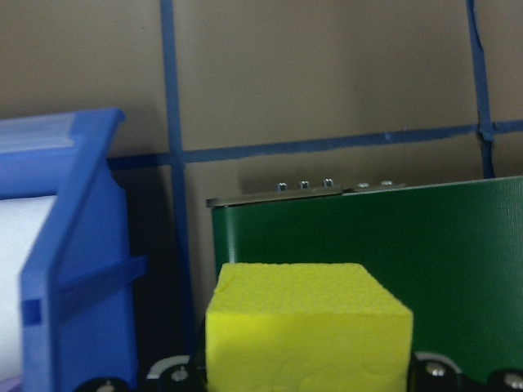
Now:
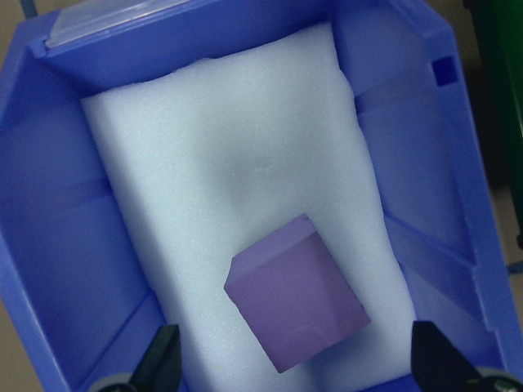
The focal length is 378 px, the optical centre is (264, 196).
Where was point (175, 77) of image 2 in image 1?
out of view
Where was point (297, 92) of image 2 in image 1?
hidden
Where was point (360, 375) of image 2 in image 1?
out of view
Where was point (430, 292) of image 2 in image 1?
out of view
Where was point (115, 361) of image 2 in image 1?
out of view
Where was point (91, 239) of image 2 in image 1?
out of view
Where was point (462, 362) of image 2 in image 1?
on the gripper
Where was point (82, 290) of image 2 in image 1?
out of view
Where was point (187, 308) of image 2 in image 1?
out of view
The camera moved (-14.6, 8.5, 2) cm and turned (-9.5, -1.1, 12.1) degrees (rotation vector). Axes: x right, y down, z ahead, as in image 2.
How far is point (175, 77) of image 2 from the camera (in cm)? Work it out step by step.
Match in image 1: out of view, so can't triangulate
Depth by eye: about 24.7 cm
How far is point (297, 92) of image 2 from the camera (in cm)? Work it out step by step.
Match in image 1: hidden, so can't triangulate
Depth by eye: about 24.7 cm
